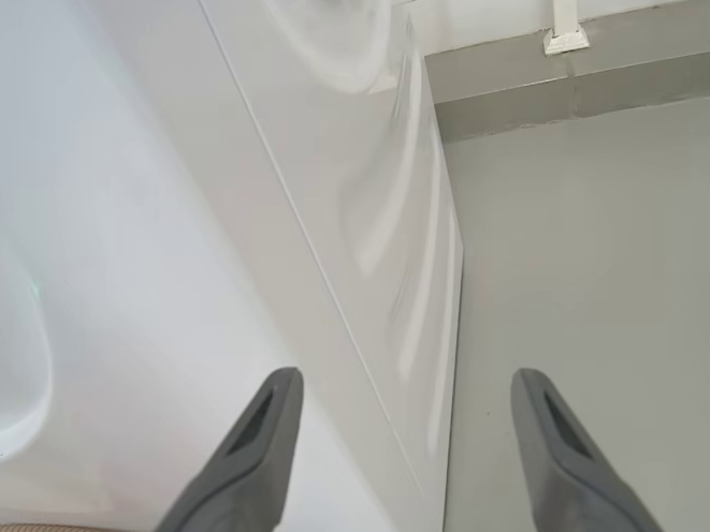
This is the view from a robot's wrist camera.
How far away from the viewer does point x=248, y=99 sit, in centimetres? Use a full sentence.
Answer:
The estimated depth of point x=248, y=99 from the camera is 20.1 cm.
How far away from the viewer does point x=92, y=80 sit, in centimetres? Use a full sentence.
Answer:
The estimated depth of point x=92, y=80 from the camera is 14.7 cm.
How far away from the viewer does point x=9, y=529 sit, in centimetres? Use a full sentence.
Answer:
The estimated depth of point x=9, y=529 from the camera is 39.2 cm.
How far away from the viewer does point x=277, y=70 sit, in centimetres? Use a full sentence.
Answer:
The estimated depth of point x=277, y=70 from the camera is 22.8 cm.
